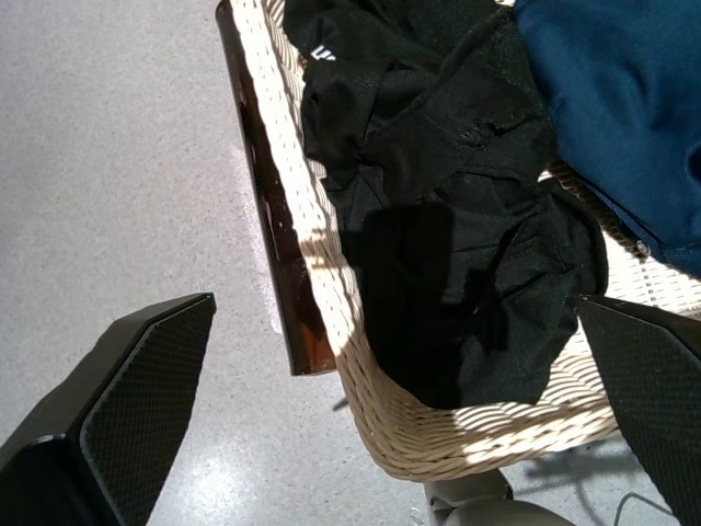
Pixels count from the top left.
From where the picture was taken, pixel <666, 457> is about 8.0cm away.
Measured from the camera, pixel <410, 151> is 22.6cm away.
The distance from the camera to pixel <423, 224> is 23.9cm.
Taking depth into account, pixel <60, 330> and pixel <423, 224> are 68.5cm apart.
The nearer to the camera, of pixel <87, 147> and pixel <551, 326>, is pixel <551, 326>.
